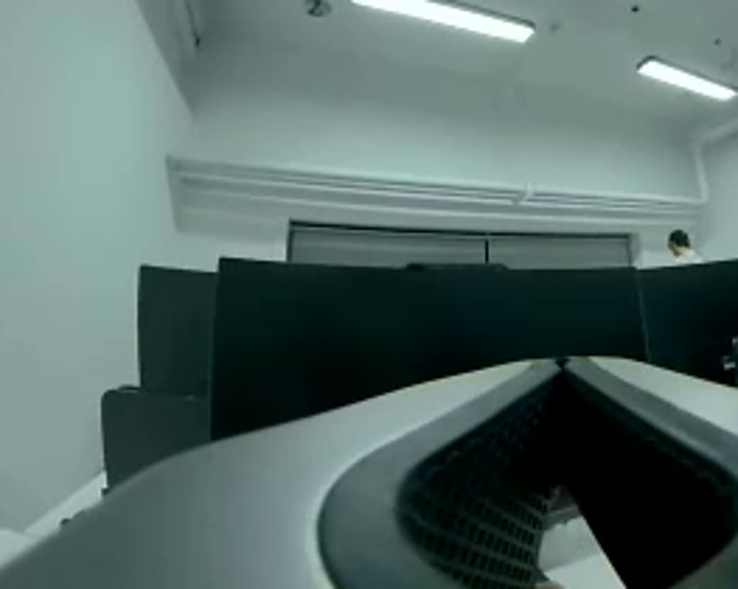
Question: Which is the far one, the surface at (638, 138) or the surface at (287, 321)?
[1] the surface at (638, 138)
[2] the surface at (287, 321)
Answer: 1

Question: Not the pixel distance, the real one: how far is the surface at (548, 110) from the surface at (478, 169)?
[1] 2.02 m
[2] 1.43 m
[3] 2.85 m
[4] 1.01 m
Answer: 4

Question: the surface at (223, 161) further than 2 m from cam
[1] No
[2] Yes
Answer: 2

Question: In this picture, how far from the camera is the surface at (416, 248)?
[1] 5.75 m
[2] 8.46 m
[3] 2.66 m
[4] 3.91 m
Answer: 4

Question: Report the depth value at the surface at (478, 169).
[1] 0.76 m
[2] 0.35 m
[3] 1.64 m
[4] 3.53 m
Answer: 4

